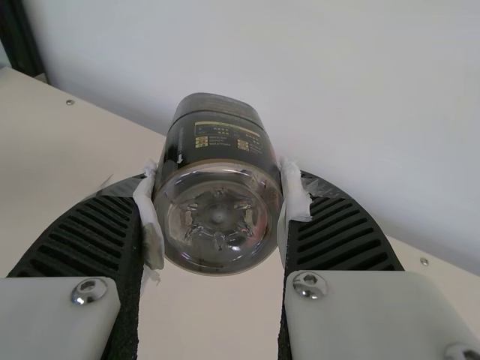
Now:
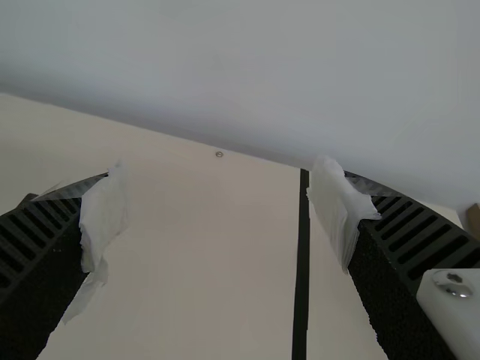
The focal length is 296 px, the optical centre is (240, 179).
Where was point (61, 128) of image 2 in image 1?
[126, 144]
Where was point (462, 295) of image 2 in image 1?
on the gripper
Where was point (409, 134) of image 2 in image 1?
out of view
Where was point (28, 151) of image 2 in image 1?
[92, 166]
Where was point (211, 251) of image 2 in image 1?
[263, 315]
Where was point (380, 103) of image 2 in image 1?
out of view
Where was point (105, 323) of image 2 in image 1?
out of view
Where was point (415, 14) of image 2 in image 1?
out of view
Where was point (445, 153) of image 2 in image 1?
out of view
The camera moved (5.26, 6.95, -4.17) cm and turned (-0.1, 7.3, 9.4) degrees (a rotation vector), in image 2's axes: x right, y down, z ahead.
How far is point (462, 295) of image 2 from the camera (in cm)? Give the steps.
Match in image 1: it moves with the camera, so can't triangulate
Depth by eye ≈ 5.8 cm
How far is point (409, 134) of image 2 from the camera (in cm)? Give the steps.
Match in image 1: out of view, so can't triangulate
Depth by eye ≈ 53.8 cm
